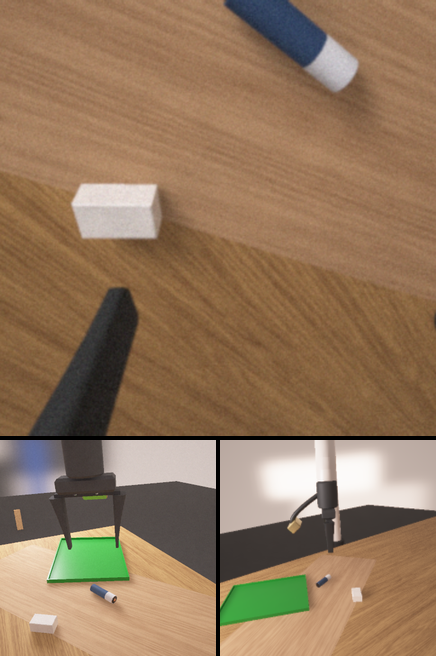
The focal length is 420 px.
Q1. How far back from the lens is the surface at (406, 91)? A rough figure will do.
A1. approx. 8in

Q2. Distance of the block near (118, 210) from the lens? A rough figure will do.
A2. approx. 10in

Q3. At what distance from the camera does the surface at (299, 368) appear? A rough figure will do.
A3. approx. 15in

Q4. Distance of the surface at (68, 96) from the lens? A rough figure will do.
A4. approx. 9in

